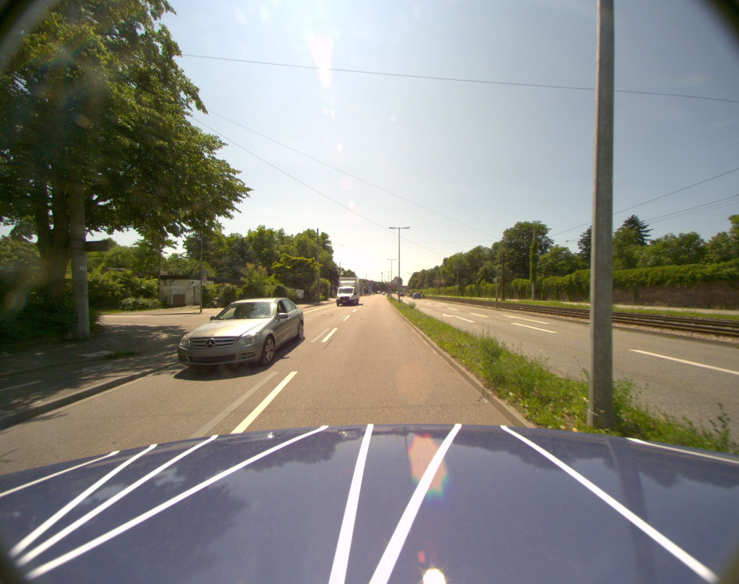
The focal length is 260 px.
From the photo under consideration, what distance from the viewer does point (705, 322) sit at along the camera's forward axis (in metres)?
13.7

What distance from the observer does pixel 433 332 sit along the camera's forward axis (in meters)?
9.22

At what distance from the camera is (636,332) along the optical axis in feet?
34.6

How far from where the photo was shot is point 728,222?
17029 millimetres

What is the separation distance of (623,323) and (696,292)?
1191cm

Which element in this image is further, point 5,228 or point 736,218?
point 736,218

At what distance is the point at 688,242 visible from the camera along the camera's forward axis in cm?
5405

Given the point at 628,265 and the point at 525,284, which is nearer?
the point at 525,284

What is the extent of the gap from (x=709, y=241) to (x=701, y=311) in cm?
7156

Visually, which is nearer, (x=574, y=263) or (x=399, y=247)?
(x=399, y=247)

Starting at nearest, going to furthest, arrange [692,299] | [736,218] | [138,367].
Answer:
1. [138,367]
2. [736,218]
3. [692,299]

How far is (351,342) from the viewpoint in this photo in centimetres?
848

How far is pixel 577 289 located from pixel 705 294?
11.5 m

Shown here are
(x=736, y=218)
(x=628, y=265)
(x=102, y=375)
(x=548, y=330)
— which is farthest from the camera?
(x=628, y=265)

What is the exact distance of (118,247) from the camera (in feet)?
149

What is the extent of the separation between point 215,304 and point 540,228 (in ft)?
166

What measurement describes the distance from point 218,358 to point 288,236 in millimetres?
79818

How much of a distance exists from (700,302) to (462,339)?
78.0ft

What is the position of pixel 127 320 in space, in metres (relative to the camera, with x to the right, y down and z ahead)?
(-15.32, 1.59, 16.35)

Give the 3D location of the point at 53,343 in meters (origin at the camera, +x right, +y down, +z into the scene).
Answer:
(-9.78, 1.49, 7.99)

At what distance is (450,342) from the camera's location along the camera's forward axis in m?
7.72

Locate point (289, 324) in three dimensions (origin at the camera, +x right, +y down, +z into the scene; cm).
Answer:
(-231, 85, 732)

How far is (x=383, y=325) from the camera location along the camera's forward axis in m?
12.8
